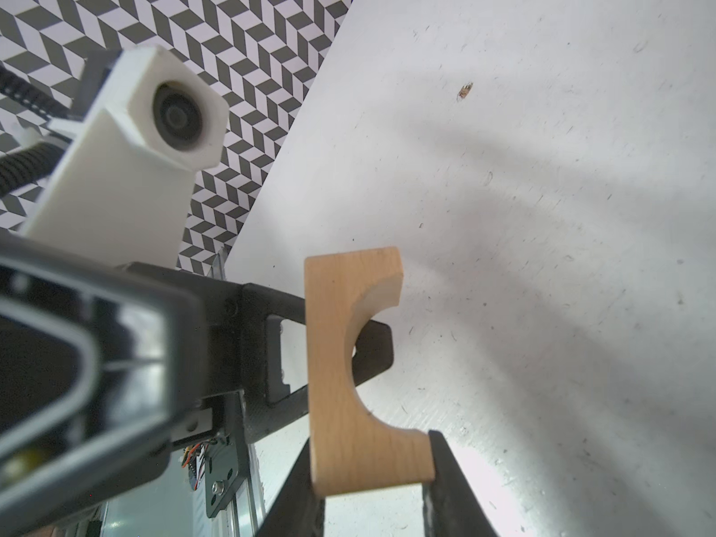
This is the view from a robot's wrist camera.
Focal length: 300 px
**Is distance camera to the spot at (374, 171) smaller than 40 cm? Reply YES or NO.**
YES.

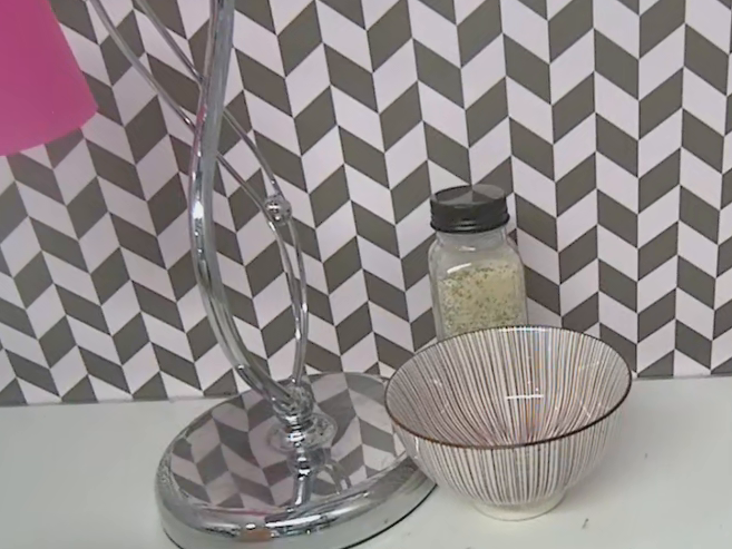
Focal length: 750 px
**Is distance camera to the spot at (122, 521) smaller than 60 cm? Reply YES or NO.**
YES.

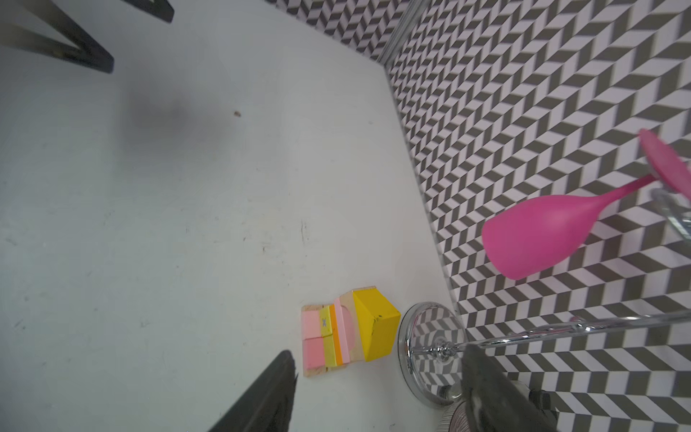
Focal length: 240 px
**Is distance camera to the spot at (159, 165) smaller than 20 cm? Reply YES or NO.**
NO.

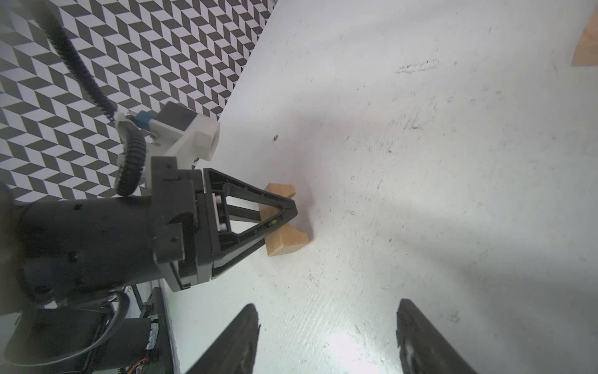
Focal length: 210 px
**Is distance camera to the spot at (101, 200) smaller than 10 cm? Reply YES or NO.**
NO.

